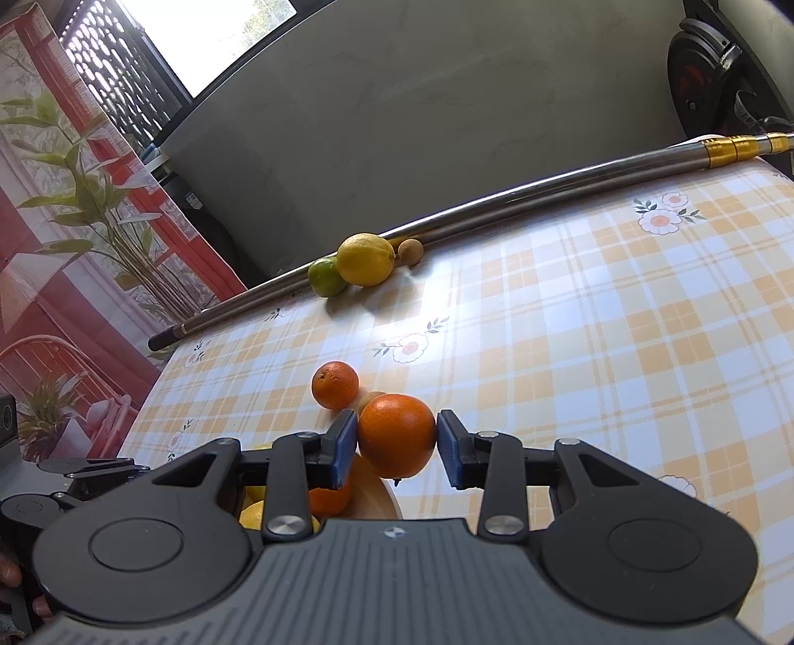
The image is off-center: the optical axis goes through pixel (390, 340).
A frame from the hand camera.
xyz of the lemon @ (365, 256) relative to the camera, in cm, axes x right, y down, z forward. Answer: -2.9, -7.1, 36.4
